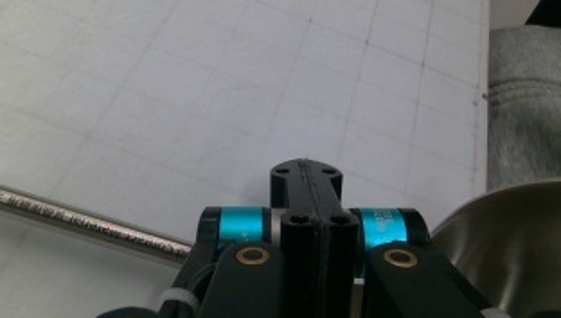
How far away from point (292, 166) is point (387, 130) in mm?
52

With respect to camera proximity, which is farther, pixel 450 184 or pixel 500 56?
pixel 500 56

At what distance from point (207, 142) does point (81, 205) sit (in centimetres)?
3.9

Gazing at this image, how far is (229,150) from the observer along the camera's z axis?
119 mm

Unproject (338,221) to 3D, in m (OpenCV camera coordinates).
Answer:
(0.011, 0.012, 0.074)

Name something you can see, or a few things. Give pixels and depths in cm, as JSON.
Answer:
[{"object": "ladle", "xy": [63, 211], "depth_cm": 9.4}]

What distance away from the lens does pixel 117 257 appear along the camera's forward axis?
9.6cm

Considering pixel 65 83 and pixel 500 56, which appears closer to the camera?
pixel 65 83

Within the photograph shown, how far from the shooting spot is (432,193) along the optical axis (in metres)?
0.128

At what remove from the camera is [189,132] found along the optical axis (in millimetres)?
119

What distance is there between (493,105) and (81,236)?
0.637ft

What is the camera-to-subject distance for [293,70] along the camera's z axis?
14.0 cm

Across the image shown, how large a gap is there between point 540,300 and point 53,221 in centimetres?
12.3

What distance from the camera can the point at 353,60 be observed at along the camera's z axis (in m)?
0.149

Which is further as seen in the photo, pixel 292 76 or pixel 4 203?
pixel 292 76

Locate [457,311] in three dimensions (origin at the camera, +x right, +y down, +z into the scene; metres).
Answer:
(0.024, 0.021, 0.053)

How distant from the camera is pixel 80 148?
108 millimetres

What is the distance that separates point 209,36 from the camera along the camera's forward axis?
0.456 ft
